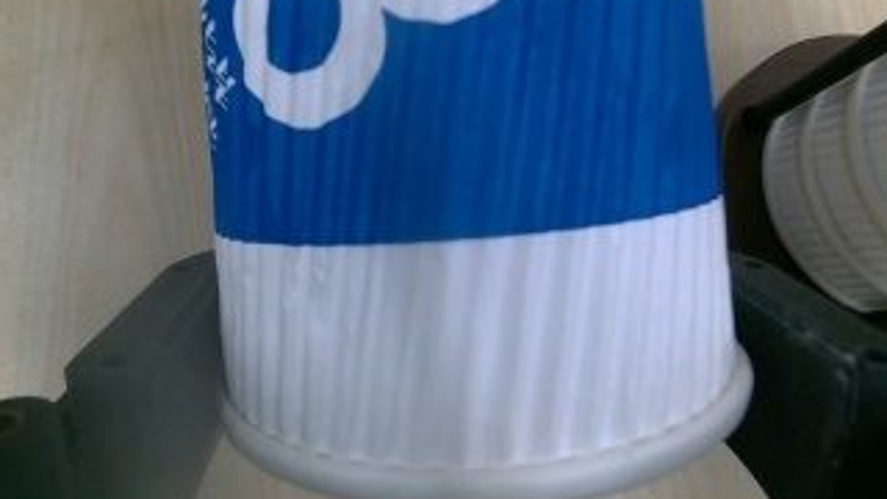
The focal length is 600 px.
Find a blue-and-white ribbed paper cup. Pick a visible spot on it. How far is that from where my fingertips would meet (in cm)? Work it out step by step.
Where the fingertips would meet: pixel (451, 281), depth: about 11.2 cm
Blue-and-white ribbed paper cup: pixel (483, 359), depth: about 5.9 cm
Forward = object depth - fingertip depth = 5.9 - 11.2 = -5.3 cm
Right of the fingertips: about -0.1 cm
Down from the fingertips: about 0.5 cm
Total distance = sqrt(forward^2 + right^2 + down^2) = sqrt((-5.3)^2 + (-0.1)^2 + 0.5^2) = 5.3 cm
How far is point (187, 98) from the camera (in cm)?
17.5
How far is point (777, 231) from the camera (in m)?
0.171
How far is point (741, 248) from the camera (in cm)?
17.4
